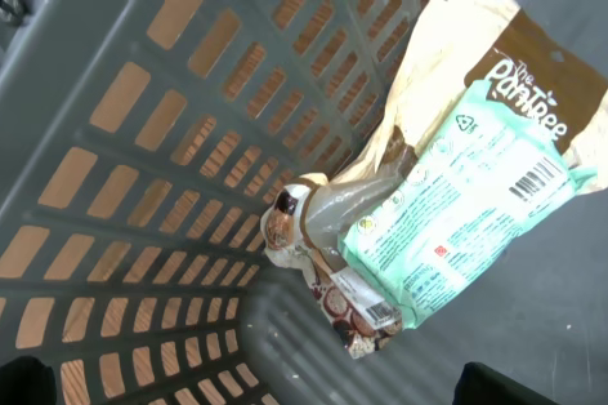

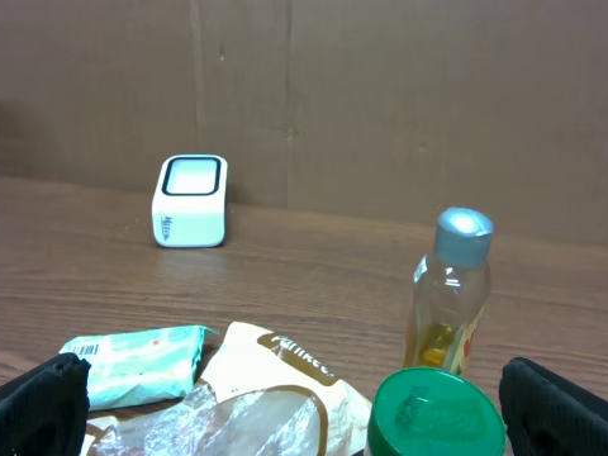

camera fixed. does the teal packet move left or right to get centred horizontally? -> right
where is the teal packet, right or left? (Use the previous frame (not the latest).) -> right
